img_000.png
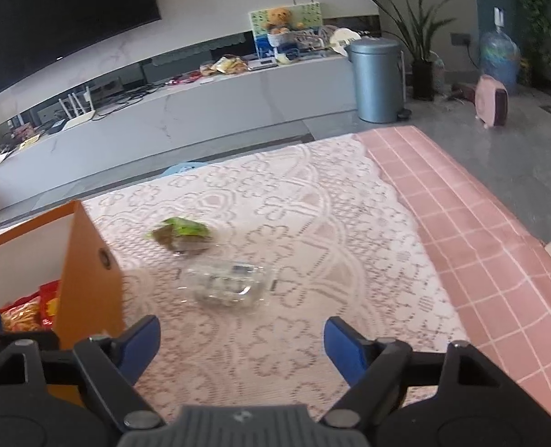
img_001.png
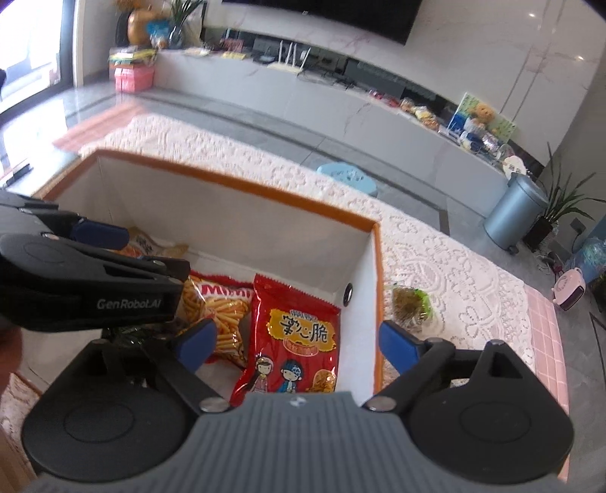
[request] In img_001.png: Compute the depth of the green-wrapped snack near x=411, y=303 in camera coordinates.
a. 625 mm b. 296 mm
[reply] b.
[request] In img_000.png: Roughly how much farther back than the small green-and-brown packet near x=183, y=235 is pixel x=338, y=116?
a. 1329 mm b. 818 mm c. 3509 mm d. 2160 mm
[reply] a.
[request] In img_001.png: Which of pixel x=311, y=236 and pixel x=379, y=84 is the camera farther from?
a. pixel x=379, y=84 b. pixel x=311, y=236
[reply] a.
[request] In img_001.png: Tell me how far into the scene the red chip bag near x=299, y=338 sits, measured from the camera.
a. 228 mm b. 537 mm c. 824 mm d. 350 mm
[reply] a.
